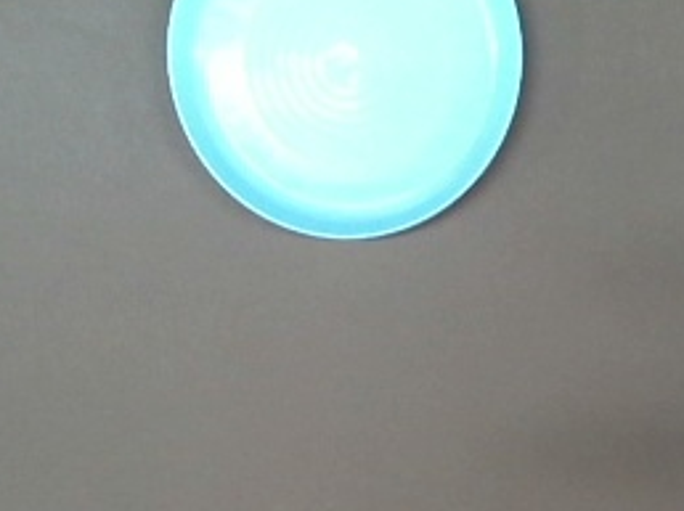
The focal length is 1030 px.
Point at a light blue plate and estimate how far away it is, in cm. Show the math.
Location: (345, 51)
Endpoints: (168, 52), (520, 52)
Size in the image = 520 - 168 = 352 px
Real size: about 18.5 cm
Distance from the camera = focal length * real size / size in the image = 1030 * 18.5 / 352 = 54.1 cm
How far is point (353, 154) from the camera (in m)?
0.56
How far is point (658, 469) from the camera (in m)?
0.60
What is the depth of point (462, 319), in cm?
58.1
